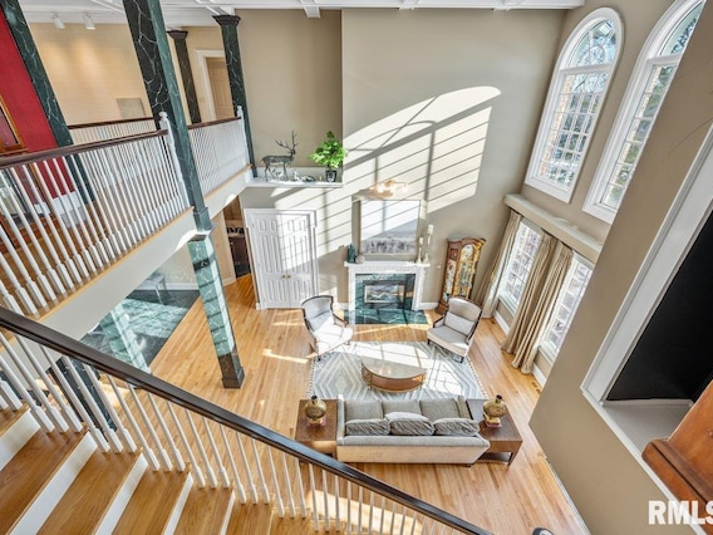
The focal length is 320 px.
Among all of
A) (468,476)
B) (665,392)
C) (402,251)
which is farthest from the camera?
(402,251)

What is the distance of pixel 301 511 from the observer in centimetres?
192

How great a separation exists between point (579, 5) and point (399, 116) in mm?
2587

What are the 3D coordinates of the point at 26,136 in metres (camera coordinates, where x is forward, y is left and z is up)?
(3.30, 3.53, 1.40)

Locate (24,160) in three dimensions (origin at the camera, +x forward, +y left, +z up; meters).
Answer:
(1.77, 1.90, 0.61)

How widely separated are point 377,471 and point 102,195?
12.9 feet

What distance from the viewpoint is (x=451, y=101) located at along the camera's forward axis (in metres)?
5.00

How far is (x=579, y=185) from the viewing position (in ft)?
13.8

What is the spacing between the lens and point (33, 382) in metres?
1.42

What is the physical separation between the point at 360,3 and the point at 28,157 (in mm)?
4280

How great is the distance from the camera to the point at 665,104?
1.04 m

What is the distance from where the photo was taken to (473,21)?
4.58 meters

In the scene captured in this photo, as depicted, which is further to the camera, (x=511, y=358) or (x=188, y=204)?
(x=511, y=358)

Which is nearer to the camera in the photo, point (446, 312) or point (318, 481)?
point (318, 481)

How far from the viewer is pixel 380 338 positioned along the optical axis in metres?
5.92

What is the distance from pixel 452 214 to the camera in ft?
19.0

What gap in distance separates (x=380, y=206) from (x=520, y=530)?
461 centimetres

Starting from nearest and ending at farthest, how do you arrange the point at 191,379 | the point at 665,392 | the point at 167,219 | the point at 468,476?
the point at 665,392 → the point at 167,219 → the point at 468,476 → the point at 191,379

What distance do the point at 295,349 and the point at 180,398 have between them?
4312mm

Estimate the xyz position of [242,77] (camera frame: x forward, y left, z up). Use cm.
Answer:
(519, 188, 314)

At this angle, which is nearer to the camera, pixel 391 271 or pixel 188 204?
pixel 188 204

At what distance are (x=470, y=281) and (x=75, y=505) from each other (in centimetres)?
605

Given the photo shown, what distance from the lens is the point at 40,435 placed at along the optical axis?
151cm
